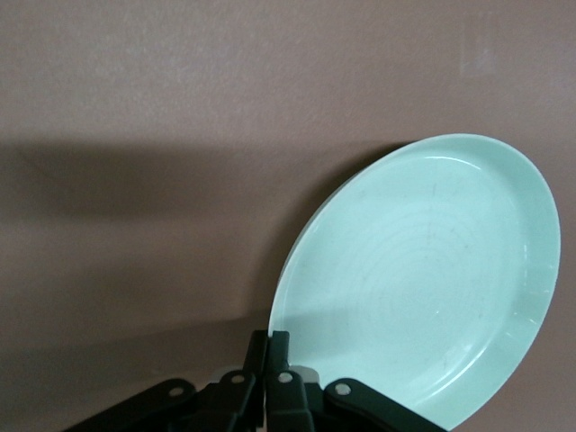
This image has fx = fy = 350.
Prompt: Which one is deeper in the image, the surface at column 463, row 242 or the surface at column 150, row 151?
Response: surface at column 463, row 242

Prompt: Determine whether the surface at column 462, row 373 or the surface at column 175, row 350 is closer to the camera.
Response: surface at column 175, row 350

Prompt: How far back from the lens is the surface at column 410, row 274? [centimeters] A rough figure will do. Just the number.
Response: 18

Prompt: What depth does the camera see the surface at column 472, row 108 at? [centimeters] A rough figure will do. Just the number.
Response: 17

